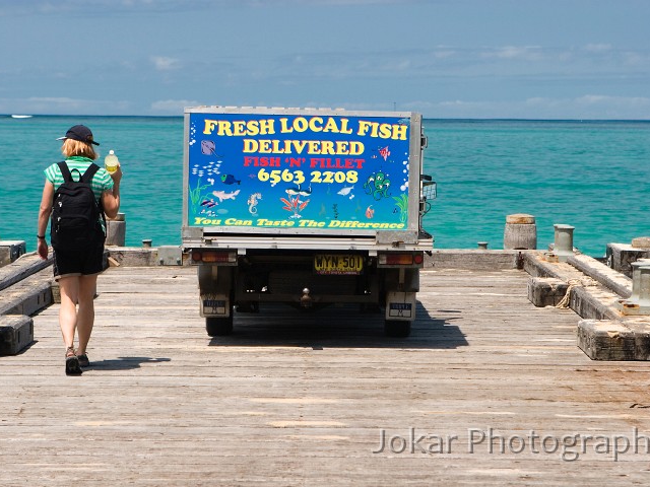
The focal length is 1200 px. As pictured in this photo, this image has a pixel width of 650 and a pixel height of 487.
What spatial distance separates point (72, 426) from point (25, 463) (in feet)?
2.85

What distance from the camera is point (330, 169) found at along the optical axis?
11.7 m

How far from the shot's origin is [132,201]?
61890 mm

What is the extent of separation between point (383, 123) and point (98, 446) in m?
4.93

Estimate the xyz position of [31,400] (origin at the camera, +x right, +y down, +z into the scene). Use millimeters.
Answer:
(-2227, 1193, 9121)

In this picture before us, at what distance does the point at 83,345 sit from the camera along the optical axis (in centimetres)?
1034

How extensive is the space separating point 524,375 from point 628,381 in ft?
2.83

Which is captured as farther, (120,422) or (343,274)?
(343,274)

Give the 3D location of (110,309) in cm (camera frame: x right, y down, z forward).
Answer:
(-246, 76, 1375)

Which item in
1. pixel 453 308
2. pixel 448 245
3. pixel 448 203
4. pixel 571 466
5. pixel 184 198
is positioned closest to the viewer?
pixel 571 466

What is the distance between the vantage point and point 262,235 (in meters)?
11.7

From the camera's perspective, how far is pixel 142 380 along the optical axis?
391 inches

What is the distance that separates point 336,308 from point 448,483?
7.25 meters

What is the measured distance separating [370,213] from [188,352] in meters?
2.20

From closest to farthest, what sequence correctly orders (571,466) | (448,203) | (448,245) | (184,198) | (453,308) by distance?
(571,466)
(184,198)
(453,308)
(448,245)
(448,203)

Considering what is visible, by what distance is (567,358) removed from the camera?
11121 mm

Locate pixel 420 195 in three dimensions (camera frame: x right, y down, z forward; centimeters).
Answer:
(98, -49, 1222)

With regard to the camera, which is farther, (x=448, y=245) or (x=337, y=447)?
(x=448, y=245)

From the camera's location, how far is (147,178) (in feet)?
255

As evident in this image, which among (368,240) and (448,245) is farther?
(448,245)

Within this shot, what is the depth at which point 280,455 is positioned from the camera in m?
7.72

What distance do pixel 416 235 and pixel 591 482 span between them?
4590 mm

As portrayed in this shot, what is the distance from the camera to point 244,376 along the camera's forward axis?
10163 mm
